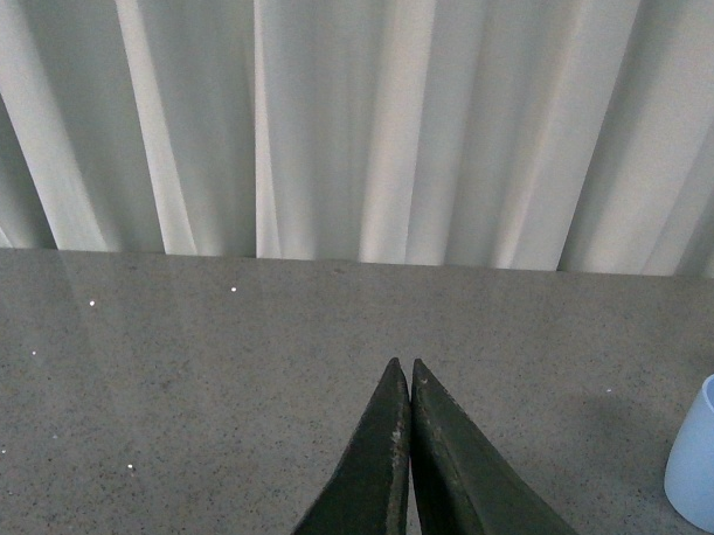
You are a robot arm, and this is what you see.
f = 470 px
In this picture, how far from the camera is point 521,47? Estimated at 53.7 centimetres.
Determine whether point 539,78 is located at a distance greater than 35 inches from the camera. No.
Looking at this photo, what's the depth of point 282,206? Looks like 62.9 centimetres.
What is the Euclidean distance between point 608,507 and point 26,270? Roughly 73.6 centimetres in a straight line.
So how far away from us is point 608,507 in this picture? It's roughly 36.0 centimetres from the lens.
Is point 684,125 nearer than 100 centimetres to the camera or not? Yes.
